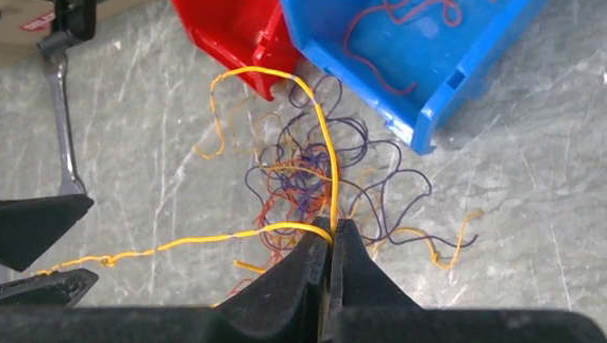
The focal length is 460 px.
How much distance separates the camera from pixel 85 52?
0.629m

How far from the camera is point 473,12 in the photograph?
0.375 m

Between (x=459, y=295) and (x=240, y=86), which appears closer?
(x=459, y=295)

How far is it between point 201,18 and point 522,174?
34.3 centimetres

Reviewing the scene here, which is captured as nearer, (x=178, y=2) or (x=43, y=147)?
(x=178, y=2)

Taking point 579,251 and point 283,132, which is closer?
point 579,251

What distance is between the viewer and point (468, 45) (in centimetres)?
38.0

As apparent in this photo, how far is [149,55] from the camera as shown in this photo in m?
0.572

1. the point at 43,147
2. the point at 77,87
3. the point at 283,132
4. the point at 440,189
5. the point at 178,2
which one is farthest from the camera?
the point at 43,147

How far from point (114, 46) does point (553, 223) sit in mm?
541

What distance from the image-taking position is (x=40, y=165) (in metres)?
0.699

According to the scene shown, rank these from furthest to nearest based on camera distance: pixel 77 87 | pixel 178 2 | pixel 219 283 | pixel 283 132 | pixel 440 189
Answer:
pixel 77 87
pixel 219 283
pixel 283 132
pixel 178 2
pixel 440 189

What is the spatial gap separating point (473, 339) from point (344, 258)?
0.232ft

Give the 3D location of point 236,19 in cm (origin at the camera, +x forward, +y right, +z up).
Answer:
(50.0, -7.0, 16.2)

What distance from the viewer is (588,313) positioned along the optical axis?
35.6 centimetres

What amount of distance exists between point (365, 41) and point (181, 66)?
0.764 feet

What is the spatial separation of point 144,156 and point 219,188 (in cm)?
12.1

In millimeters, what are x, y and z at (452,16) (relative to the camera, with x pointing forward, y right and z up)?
(384, 128, 134)

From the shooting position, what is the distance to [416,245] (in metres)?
0.427

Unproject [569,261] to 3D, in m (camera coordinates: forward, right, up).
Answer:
(0.360, 0.220, -0.075)

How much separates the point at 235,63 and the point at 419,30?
179 mm

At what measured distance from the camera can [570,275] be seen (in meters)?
0.361

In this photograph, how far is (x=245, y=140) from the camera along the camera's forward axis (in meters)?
0.514
